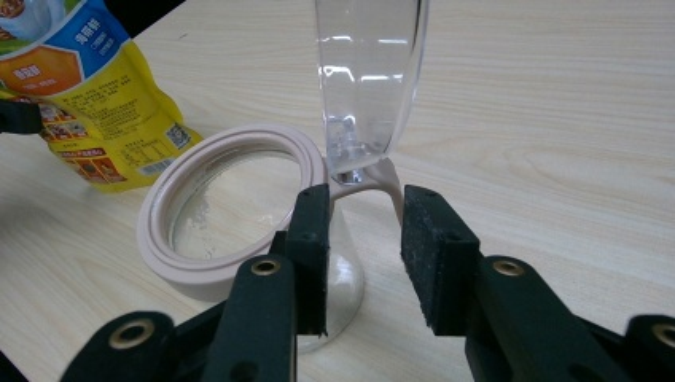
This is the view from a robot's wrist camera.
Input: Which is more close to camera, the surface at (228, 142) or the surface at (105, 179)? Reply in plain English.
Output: The surface at (228, 142) is in front.
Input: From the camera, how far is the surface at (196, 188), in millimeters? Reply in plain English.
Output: It's about 164 millimeters away.
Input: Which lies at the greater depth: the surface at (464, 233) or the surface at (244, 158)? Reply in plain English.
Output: The surface at (244, 158) is deeper.
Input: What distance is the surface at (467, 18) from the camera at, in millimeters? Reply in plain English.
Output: The depth is 357 millimeters.
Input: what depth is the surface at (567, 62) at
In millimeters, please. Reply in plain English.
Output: Roughly 280 millimeters.
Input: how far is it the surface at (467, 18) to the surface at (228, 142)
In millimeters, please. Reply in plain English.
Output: I'd say 312 millimeters.
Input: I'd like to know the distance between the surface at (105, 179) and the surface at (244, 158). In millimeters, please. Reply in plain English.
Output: Approximately 194 millimeters.
